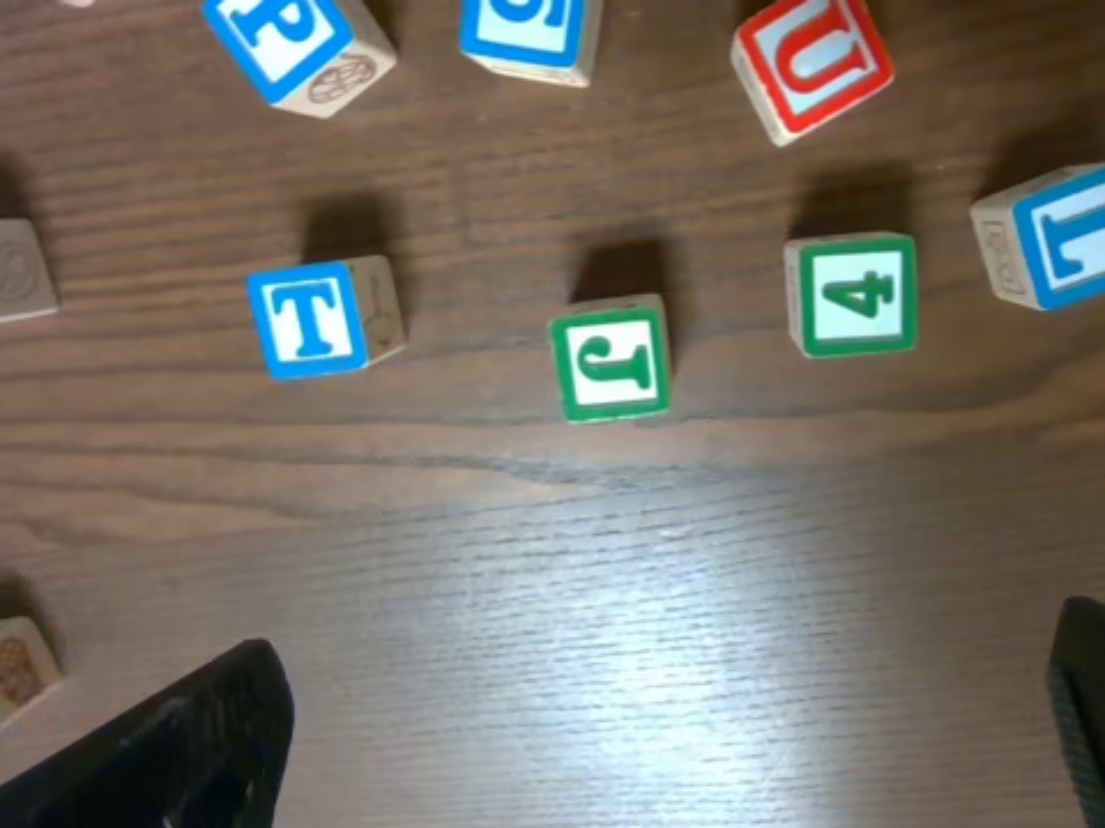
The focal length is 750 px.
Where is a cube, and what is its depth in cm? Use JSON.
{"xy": [1060, 226], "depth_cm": 18.9}
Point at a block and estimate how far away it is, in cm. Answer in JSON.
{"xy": [328, 318], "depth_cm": 20.7}
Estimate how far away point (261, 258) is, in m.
0.235
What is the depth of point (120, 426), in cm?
25.3
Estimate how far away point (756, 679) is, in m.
0.263
